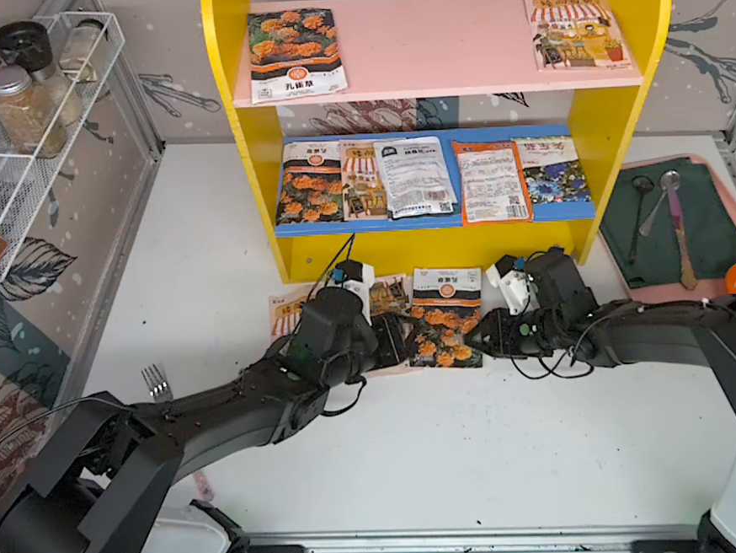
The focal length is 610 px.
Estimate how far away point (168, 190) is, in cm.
118.5
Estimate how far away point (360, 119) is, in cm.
126.0
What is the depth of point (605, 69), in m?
0.745
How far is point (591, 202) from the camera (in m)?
0.937
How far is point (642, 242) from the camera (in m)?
1.062
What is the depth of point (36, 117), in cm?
74.0
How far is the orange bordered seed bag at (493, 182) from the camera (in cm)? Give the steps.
Edges: (459, 186), (527, 177)
Actual size ≈ 10.8 cm
Size in the image = sqrt((527 - 459)^2 + (186 - 177)^2) = 69 px
Distance = focal length * actual size / size in the image = 610 * 10.8 / 69 = 95.5 cm
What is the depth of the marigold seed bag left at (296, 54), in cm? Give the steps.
Edges: (251, 57), (341, 50)
Actual size ≈ 11.3 cm
Size in the image = sqrt((341 - 251)^2 + (57 - 50)^2) = 90 px
Distance = focal length * actual size / size in the image = 610 * 11.3 / 90 = 76.6 cm
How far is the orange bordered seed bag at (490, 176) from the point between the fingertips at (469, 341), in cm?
26.0
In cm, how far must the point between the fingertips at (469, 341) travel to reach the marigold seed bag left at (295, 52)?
49.9
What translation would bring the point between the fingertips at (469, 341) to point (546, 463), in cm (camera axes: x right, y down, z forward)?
9.7, 14.3, -9.8
